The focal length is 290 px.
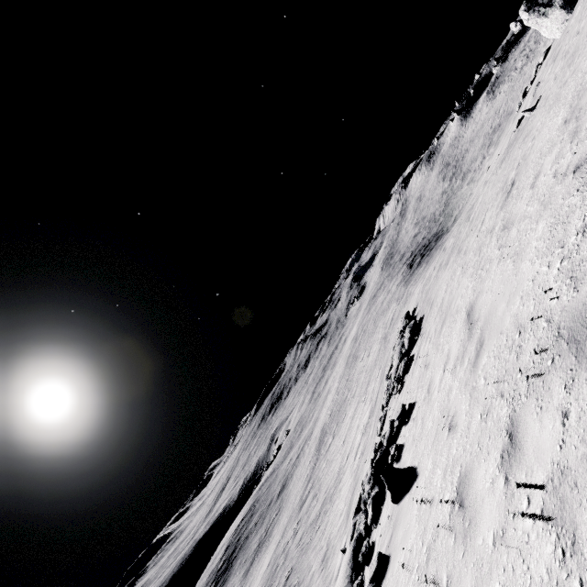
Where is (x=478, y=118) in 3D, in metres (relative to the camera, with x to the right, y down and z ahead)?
(47.27, -44.69, 75.06)

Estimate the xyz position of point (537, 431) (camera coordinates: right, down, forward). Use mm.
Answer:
(2071, 1169, 2486)

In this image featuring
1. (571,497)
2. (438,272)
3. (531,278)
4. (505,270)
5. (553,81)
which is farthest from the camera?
(438,272)

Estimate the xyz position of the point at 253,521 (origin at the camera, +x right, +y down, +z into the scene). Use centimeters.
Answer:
(-721, 4121, 5306)

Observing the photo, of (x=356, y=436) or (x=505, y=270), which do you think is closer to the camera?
(x=505, y=270)

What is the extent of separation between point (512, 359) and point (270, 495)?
64.0 metres

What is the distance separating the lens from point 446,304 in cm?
950

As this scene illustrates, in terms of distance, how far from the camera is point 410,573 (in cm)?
405

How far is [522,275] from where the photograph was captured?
4227 millimetres

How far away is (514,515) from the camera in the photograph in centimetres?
238

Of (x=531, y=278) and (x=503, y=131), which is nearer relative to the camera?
(x=531, y=278)

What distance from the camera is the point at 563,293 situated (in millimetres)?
2918

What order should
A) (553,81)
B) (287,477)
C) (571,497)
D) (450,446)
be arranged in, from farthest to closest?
1. (287,477)
2. (553,81)
3. (450,446)
4. (571,497)

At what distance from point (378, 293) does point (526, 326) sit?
219 feet

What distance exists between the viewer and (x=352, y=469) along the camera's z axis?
21.8 m

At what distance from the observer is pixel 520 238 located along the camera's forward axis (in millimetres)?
5172

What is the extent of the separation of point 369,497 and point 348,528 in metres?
10.8

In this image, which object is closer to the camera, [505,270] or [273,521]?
[505,270]

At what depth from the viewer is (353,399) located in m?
33.3

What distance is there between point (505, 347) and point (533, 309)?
0.63 metres

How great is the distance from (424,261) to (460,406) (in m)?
32.7

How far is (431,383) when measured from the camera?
7336 millimetres

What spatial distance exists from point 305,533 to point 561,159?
2916cm
